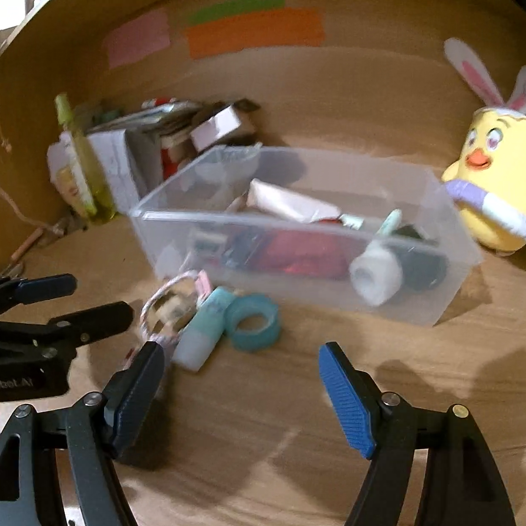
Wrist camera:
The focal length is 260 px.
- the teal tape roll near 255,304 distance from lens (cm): 19
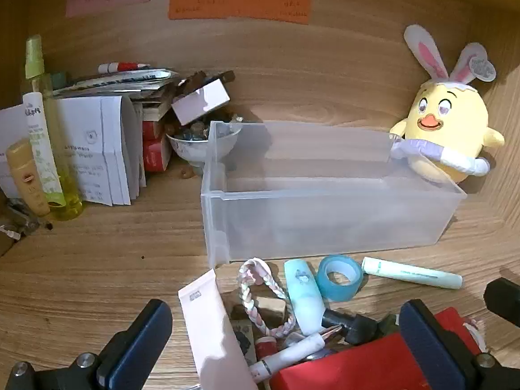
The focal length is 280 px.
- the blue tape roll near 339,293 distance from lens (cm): 22
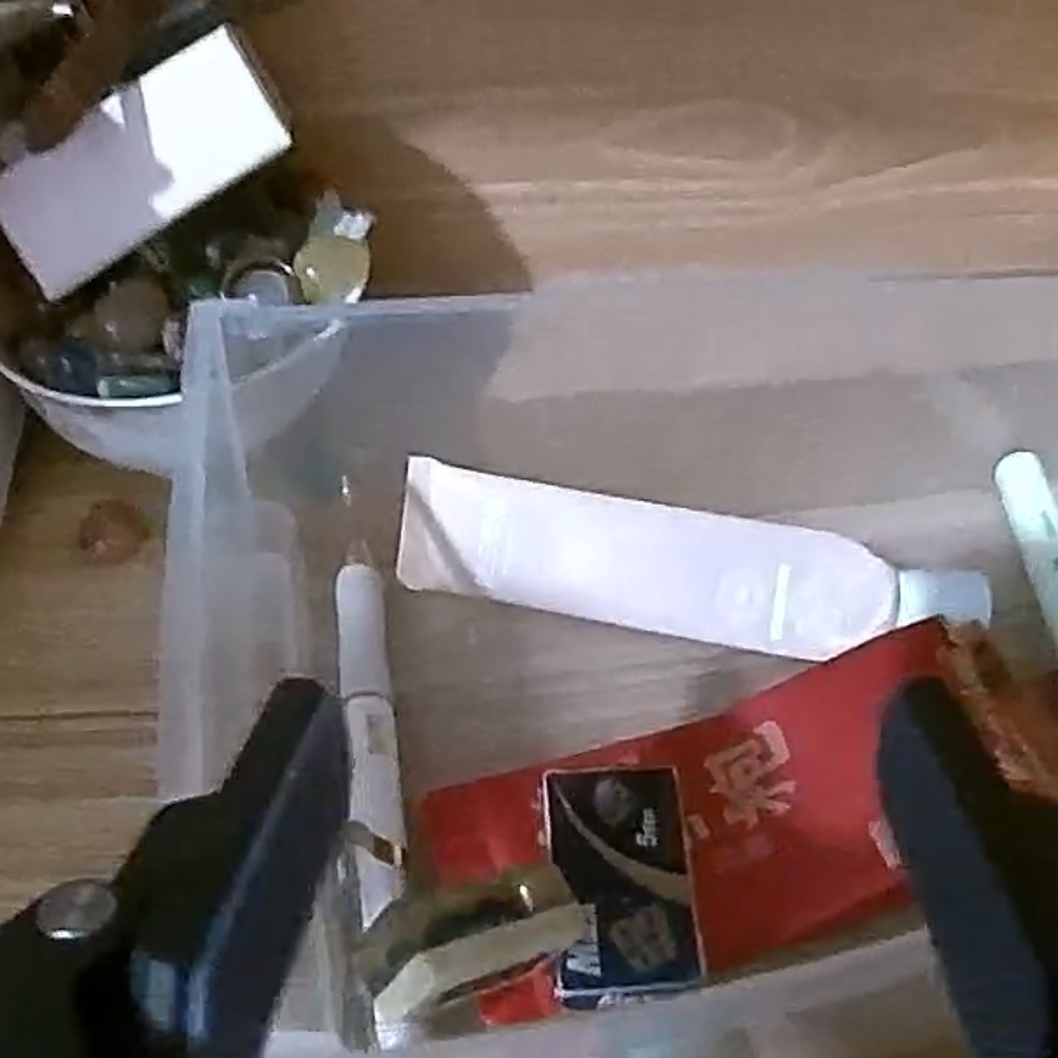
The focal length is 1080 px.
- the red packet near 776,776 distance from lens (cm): 22
